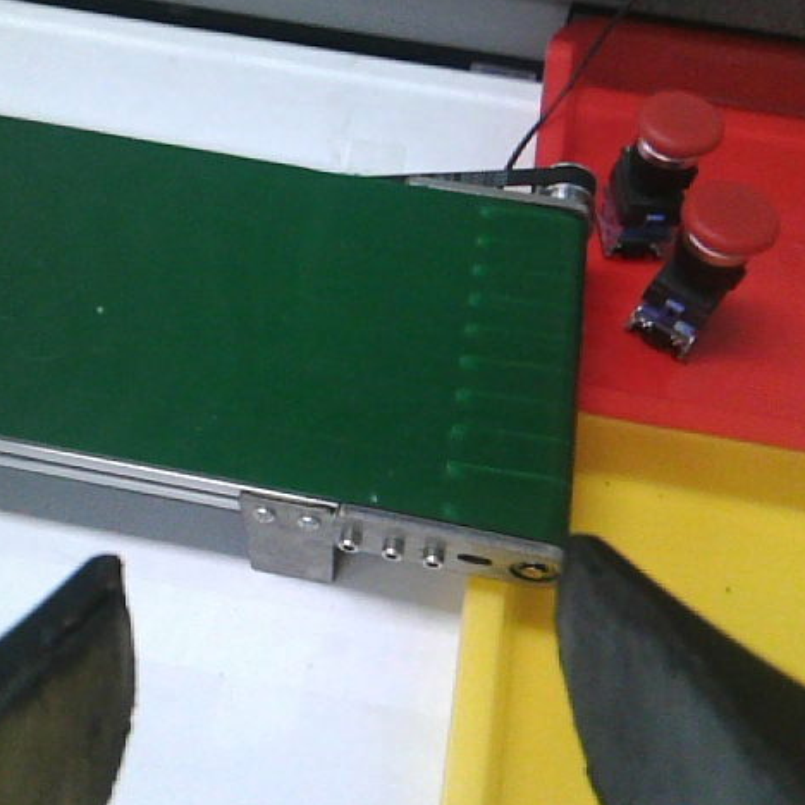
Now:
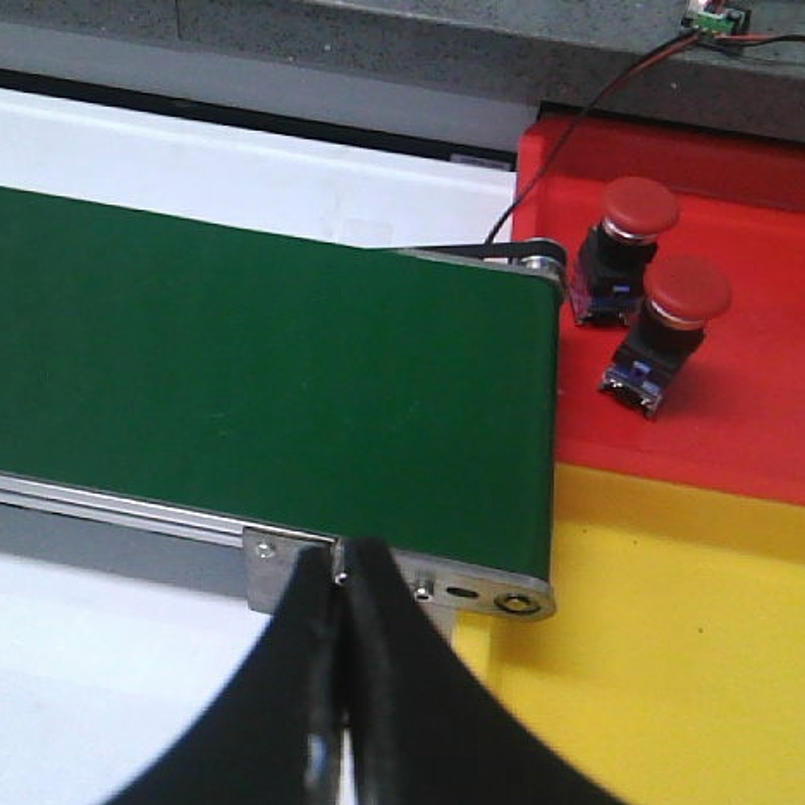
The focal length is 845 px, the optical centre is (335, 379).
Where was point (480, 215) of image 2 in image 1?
[502, 134]
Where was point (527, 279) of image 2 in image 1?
[552, 211]
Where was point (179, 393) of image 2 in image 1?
[171, 344]
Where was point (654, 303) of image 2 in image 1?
[692, 237]
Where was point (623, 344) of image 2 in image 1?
[655, 281]
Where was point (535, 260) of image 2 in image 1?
[562, 188]
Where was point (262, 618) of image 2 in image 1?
[264, 577]
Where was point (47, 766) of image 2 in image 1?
hidden
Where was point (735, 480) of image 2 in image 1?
[772, 431]
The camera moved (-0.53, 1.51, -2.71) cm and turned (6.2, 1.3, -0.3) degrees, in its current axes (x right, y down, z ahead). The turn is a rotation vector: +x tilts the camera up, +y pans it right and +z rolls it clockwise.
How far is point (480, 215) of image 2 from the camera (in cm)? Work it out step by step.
Match in image 1: (502, 134)
Lens distortion: small
Without the rotation = (502, 134) rotated by (-6.2, -1.3, 0.3) degrees = (479, 232)
Disparity in y = 232 - 215 = 17 px
Pixels from centre = 232 - 379 = -147 px
Depth = (focal length * move down - pixels from centre * move ahead) / disparity = (845 * 1.51 - (-147) * (-2.71)) / 17 = (1275.95 - 398.37) / 17 = 877.58 / 17 = 51.6 cm
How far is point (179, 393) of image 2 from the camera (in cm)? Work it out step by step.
Match in image 1: (171, 344)
Lens distortion: small
Without the rotation = (171, 344) rotated by (-6.2, -1.3, 0.3) degrees = (151, 435)
Disparity in y = 435 - 393 = 42 px
Pixels from centre = 435 - 379 = 56 px
Depth = (focal length * move down - pixels from centre * move ahead) / disparity = (845 * 1.51 - 56 * (-2.71)) / 42 = (1275.95 - (-151.76)) / 42 = 1427.71 / 42 = 34.0 cm
